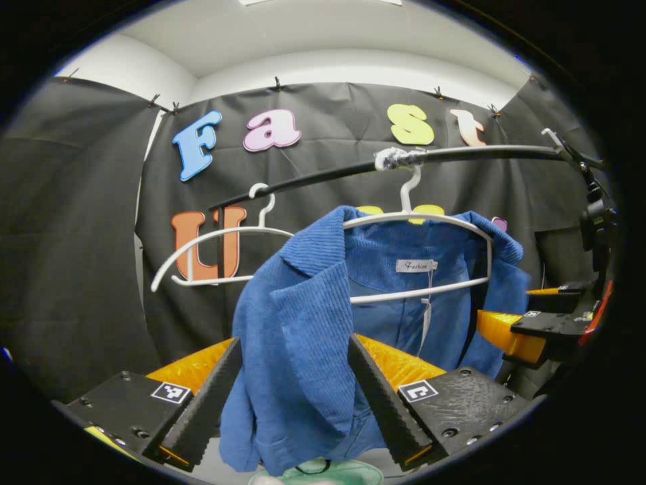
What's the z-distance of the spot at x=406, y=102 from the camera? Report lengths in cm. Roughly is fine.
approx. 64 cm

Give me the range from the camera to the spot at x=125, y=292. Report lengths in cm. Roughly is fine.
approx. 49 cm

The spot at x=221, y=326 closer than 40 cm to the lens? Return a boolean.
false

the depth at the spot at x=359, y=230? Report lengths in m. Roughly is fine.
approx. 0.22 m

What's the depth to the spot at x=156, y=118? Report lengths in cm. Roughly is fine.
approx. 61 cm

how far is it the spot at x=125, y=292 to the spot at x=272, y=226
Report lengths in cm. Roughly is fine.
approx. 60 cm

